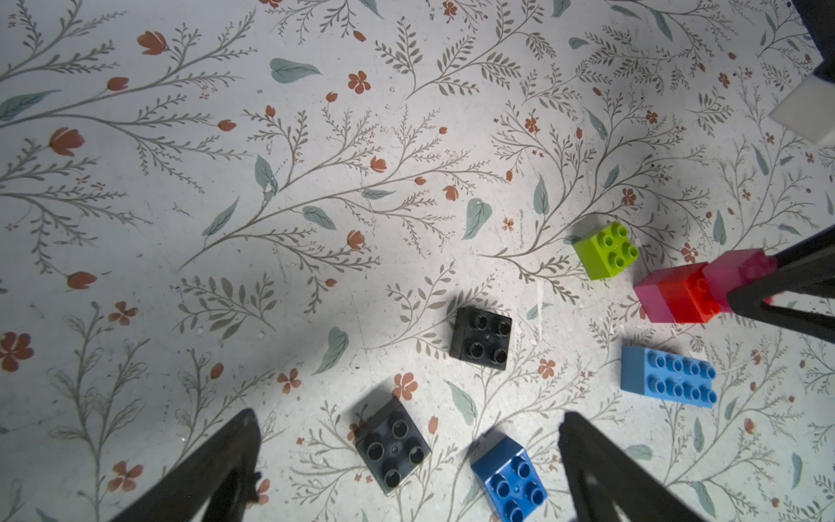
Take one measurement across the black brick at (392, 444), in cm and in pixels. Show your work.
Actual size ≈ 3.1 cm
Endpoints: (365, 462), (417, 429)
Size in pixels = sqrt((417 - 365)^2 + (462 - 429)^2) = 62 px
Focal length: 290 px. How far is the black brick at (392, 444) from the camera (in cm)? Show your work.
Depth = focal length * actual size / size in pixels = 290 * 3.1 / 62 = 14.5 cm
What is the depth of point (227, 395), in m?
0.161
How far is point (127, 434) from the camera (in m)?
0.147
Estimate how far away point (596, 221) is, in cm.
24.5
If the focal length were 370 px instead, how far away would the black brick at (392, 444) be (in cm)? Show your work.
Depth = focal length * actual size / size in pixels = 370 * 3.1 / 62 = 18.5 cm
